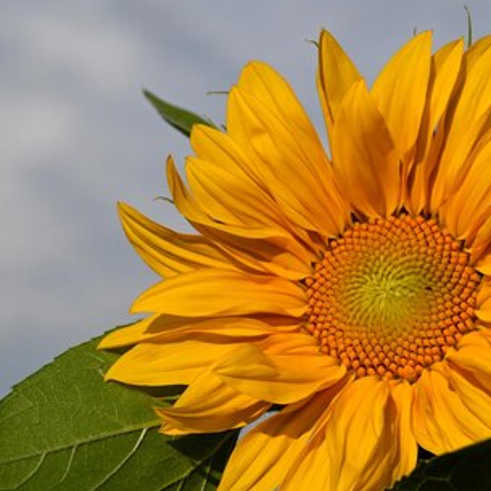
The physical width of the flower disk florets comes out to 53 millimetres.
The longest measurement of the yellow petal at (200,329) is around 60 millimetres.
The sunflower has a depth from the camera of 554 millimetres.
